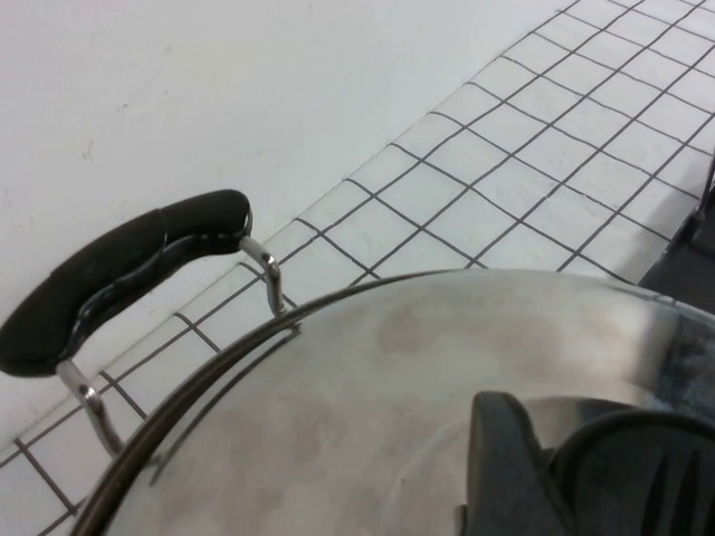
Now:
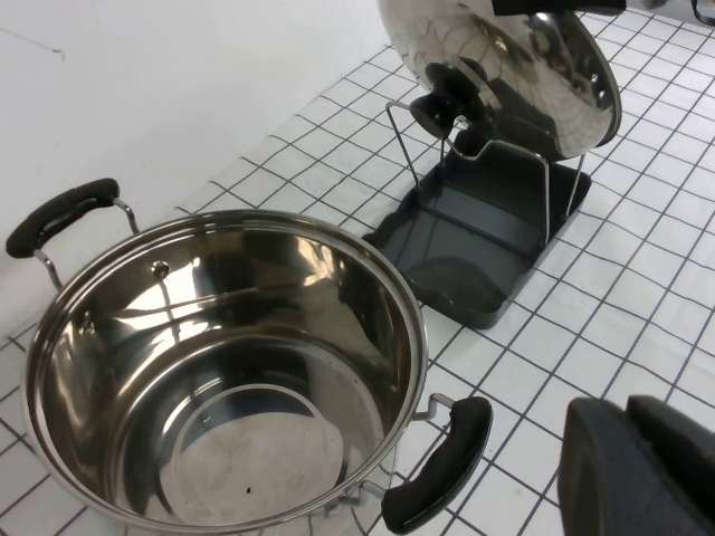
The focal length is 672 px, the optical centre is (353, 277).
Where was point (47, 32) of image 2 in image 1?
out of view
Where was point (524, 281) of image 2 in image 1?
out of view
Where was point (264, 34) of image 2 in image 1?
out of view
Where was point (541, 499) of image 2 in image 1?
out of view
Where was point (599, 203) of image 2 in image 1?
out of view
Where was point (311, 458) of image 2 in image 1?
out of view
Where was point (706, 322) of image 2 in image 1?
out of view
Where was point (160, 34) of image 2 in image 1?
out of view
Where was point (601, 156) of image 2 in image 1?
out of view
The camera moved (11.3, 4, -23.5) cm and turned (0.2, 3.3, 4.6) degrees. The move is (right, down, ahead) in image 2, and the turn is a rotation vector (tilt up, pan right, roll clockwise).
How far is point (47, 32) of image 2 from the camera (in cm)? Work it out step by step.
Match in image 1: out of view, so can't triangulate
Estimated depth ≈ 48.3 cm
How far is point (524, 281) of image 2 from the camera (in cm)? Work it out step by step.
Match in image 1: out of view, so can't triangulate
Estimated depth ≈ 61.5 cm
